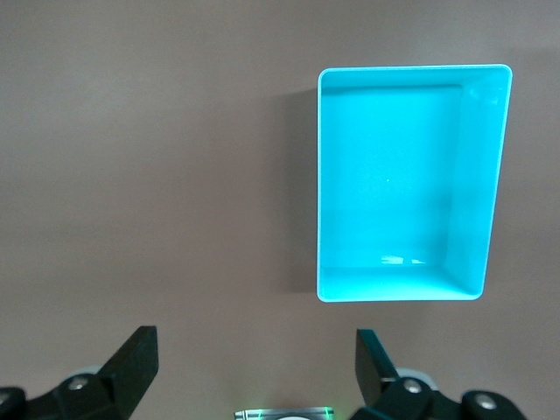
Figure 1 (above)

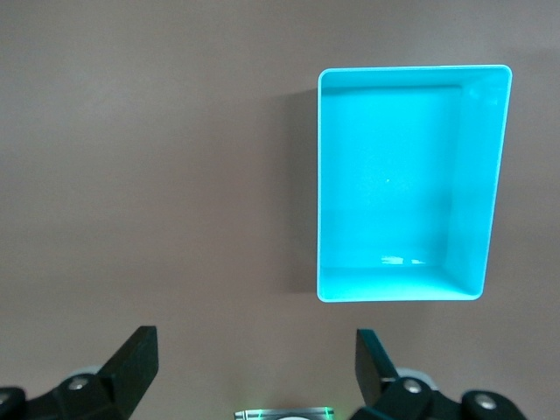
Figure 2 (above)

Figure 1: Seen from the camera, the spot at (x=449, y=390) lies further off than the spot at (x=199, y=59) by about 5.4 in.
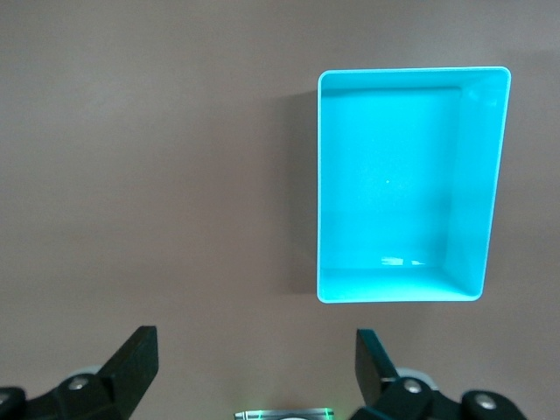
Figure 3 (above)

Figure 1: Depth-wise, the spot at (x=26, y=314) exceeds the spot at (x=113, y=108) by 3.6 in.
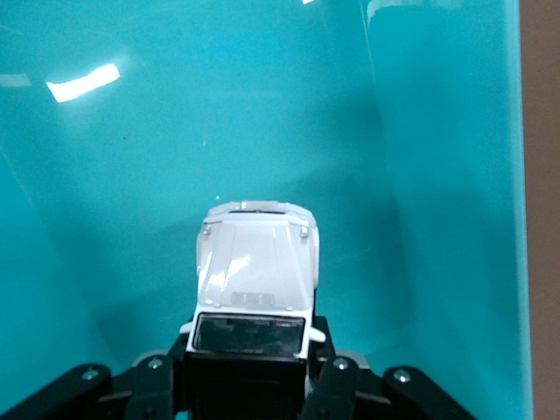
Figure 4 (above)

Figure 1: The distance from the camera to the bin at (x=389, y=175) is 21.8 in.
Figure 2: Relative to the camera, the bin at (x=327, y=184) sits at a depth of 22.0 in.
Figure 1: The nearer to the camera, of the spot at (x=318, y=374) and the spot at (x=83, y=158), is the spot at (x=83, y=158).
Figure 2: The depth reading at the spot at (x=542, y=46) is 19.8 in.
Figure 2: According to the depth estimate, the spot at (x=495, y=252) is 22.9 in from the camera.
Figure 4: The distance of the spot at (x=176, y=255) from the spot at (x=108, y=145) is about 3.1 in.
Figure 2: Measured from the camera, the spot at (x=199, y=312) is 24.5 in away.
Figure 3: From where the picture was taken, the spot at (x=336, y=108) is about 20.9 in away.
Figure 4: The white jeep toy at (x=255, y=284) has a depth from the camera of 5.4 in.
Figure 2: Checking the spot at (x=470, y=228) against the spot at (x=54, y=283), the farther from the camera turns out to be the spot at (x=54, y=283).
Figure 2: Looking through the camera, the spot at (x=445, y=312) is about 24.1 in away.
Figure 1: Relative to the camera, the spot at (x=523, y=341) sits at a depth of 24.6 in.
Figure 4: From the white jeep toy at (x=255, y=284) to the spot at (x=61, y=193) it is 5.7 in.
